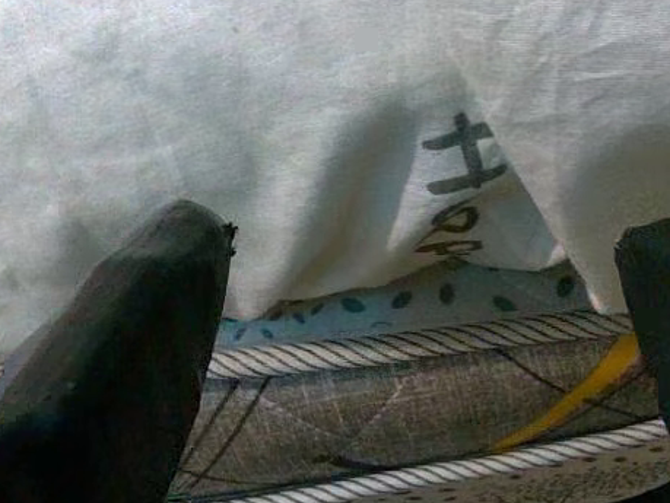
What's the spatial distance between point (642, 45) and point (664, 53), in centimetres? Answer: Around 0.3 cm.
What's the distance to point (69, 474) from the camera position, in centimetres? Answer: Maybe 6.1 cm.
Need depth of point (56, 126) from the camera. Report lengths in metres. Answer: Estimated at 0.143 m.
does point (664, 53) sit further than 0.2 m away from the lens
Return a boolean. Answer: false
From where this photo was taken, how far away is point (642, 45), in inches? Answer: 3.4 in or so.
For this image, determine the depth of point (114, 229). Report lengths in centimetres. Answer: 15.7 cm.
